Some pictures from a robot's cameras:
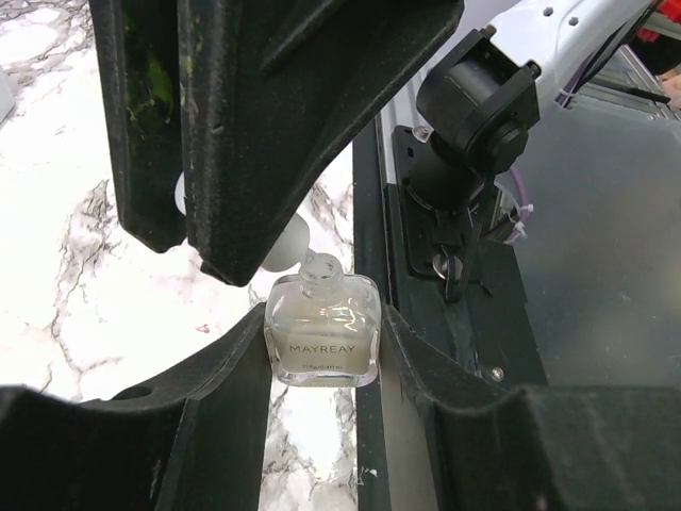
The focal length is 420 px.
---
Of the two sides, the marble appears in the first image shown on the left.
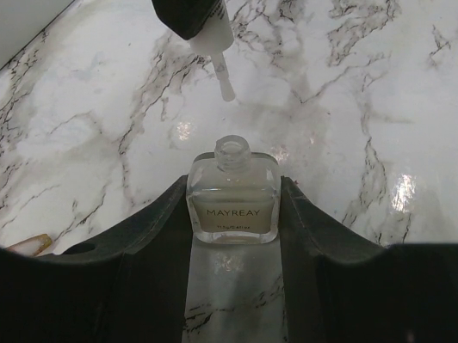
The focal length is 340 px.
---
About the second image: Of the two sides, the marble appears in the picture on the right.
